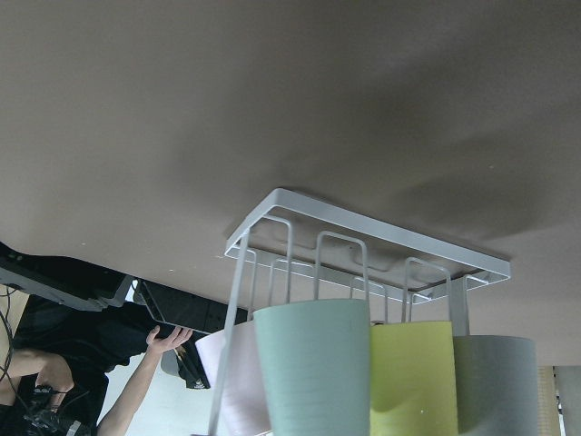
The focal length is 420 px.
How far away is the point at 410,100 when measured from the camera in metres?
0.21

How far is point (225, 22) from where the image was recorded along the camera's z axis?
0.588 ft

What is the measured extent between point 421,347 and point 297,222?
0.13 meters

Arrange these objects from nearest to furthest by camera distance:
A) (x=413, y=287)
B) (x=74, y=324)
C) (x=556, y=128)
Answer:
1. (x=556, y=128)
2. (x=413, y=287)
3. (x=74, y=324)

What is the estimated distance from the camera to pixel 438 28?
169mm

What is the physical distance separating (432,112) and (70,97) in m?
0.20

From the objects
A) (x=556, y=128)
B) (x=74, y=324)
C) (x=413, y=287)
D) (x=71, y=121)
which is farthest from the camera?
(x=74, y=324)

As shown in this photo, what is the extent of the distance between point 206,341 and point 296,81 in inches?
8.89

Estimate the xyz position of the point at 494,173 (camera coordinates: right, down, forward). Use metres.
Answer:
(0.122, -0.028, 0.253)

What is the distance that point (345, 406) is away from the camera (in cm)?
24.1

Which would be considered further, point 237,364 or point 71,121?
point 237,364

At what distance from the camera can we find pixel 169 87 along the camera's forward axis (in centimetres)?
22.0

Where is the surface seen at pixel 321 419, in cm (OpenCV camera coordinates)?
(1.7, 11.2, 23.7)

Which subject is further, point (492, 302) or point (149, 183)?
point (492, 302)

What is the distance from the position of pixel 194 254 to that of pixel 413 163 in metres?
0.28

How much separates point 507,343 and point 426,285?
0.15 m

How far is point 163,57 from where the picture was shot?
7.94 inches

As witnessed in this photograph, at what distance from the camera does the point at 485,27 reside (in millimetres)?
166

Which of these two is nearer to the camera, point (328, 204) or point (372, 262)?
point (328, 204)

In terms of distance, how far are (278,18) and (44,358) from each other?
1.50 metres

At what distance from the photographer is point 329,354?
0.24 metres

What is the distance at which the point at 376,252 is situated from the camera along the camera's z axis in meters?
0.39

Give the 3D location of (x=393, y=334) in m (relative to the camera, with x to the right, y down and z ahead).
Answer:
(0.066, 0.074, 0.274)
